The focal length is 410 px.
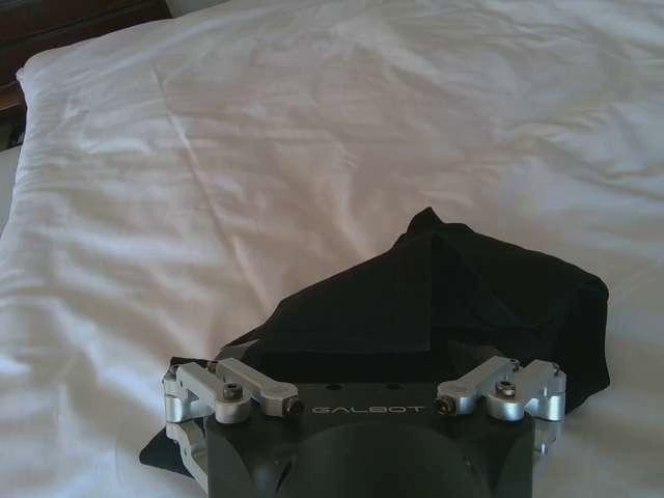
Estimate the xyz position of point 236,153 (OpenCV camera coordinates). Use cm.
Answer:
(-13.6, -14.0, 57.0)

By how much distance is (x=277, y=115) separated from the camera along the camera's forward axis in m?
0.646

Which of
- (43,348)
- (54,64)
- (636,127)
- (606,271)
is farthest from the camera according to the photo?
(54,64)

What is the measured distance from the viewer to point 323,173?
0.511 m

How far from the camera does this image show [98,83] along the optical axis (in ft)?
3.058

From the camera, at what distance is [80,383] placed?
347 millimetres

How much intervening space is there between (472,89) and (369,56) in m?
0.223

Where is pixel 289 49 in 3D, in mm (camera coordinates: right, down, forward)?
(-92, -428, 854)

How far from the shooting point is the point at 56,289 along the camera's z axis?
44.9cm

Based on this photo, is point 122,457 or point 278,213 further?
point 278,213

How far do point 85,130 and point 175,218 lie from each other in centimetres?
44.8

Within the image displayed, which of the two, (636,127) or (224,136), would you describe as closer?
(636,127)

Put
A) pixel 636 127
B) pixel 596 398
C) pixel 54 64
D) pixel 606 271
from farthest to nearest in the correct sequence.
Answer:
pixel 54 64 > pixel 636 127 > pixel 606 271 > pixel 596 398

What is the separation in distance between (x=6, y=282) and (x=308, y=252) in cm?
36.5

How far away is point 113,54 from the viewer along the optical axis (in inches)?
41.97

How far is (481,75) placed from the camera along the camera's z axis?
25.15 inches

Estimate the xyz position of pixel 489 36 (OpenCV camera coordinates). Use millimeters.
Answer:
(280, -390, 732)

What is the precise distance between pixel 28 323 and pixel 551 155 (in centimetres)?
59.4

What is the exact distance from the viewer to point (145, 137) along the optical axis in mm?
679

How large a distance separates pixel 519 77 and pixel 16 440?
73.9 cm

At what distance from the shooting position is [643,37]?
62.7 cm

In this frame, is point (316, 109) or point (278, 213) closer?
point (278, 213)

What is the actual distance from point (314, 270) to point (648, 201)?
0.331m
